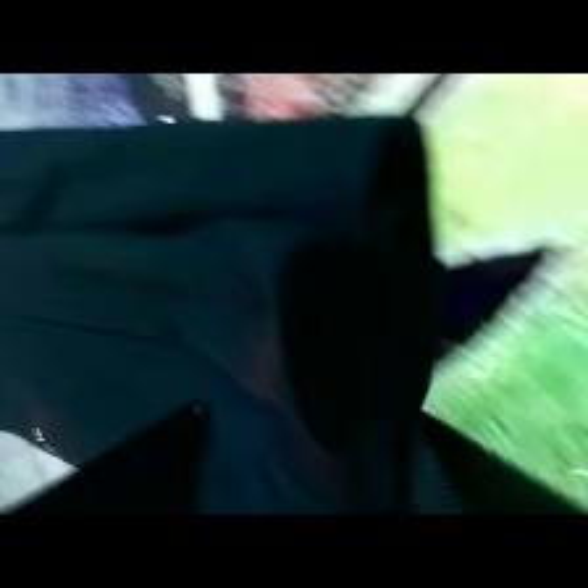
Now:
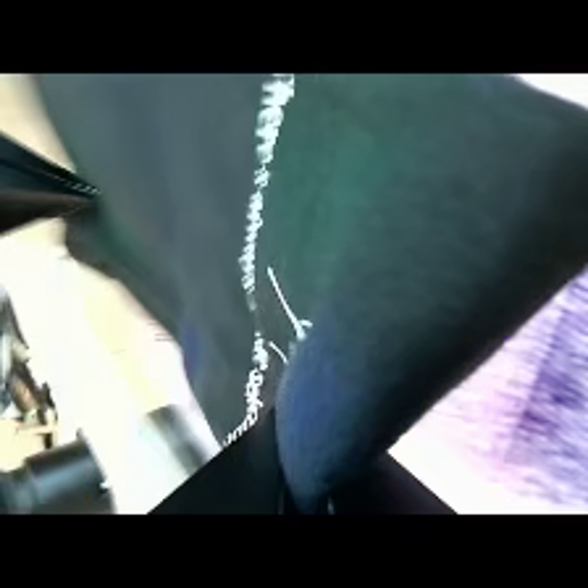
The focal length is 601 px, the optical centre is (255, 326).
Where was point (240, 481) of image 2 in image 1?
on the gripper
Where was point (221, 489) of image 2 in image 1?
on the gripper
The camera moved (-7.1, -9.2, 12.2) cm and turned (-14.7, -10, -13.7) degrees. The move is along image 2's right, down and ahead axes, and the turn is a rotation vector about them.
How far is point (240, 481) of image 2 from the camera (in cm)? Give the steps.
Match in image 1: it moves with the camera, so can't triangulate
Estimated depth ≈ 11.5 cm
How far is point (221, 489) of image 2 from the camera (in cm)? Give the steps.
Match in image 1: it moves with the camera, so can't triangulate
Estimated depth ≈ 11.2 cm
